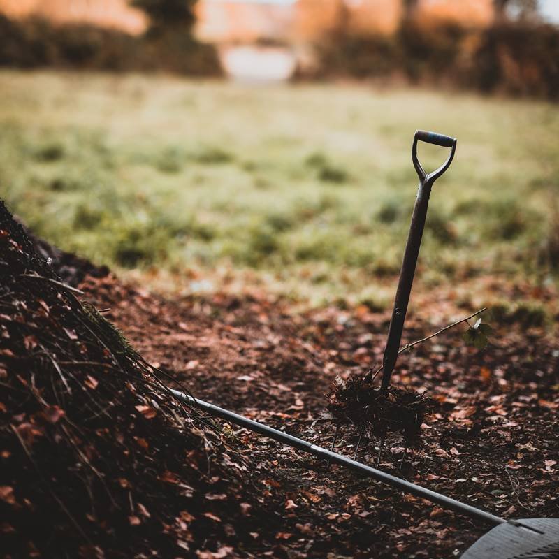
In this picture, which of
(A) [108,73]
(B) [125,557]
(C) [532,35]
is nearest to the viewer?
(B) [125,557]

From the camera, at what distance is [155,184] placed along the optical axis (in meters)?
9.43

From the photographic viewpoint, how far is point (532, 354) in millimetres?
5086

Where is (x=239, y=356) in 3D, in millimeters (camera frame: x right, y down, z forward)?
(-347, 661, 4641)

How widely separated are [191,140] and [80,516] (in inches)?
424

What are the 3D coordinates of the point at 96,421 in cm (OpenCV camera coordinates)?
(-88, 68, 257)

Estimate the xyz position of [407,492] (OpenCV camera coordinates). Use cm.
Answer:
(72, 120, 302)

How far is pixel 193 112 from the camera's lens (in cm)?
1546

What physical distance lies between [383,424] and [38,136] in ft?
35.5

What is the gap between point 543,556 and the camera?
248 cm

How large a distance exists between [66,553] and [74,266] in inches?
133

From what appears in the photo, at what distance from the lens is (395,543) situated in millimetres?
2703

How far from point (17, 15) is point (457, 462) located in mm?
23683

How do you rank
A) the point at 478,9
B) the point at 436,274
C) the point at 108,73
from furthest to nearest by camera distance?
the point at 478,9 > the point at 108,73 > the point at 436,274

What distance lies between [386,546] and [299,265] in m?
4.73

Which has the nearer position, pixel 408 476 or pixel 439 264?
pixel 408 476

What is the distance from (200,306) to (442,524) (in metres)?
3.46

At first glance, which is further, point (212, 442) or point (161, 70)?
point (161, 70)

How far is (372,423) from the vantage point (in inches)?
121

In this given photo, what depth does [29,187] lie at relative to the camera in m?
8.67

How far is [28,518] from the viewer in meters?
2.21

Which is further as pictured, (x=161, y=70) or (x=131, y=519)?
(x=161, y=70)

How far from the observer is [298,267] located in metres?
7.11
